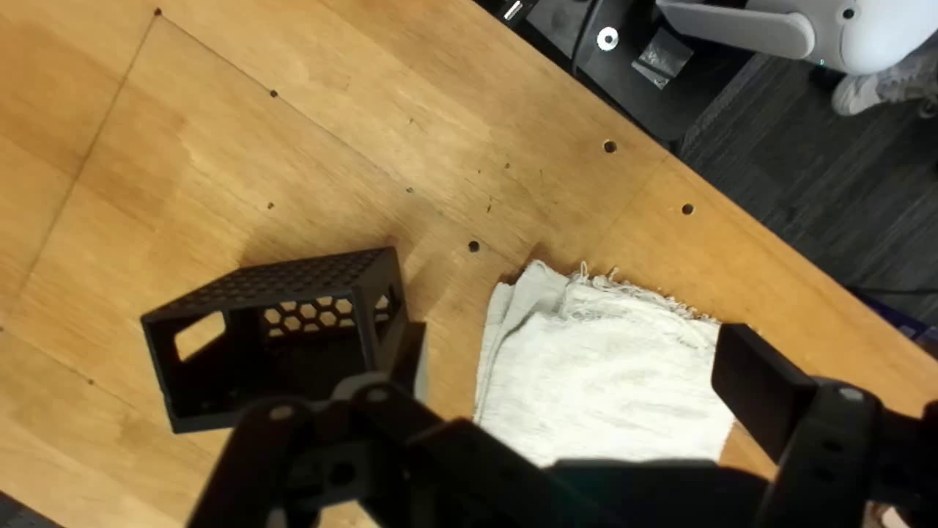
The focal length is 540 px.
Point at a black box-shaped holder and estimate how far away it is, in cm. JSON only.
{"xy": [311, 312], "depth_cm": 46.0}
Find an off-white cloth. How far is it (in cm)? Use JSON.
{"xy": [594, 391], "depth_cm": 45.4}
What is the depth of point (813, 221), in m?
1.330
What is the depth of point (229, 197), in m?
0.440
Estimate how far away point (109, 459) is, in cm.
49.5
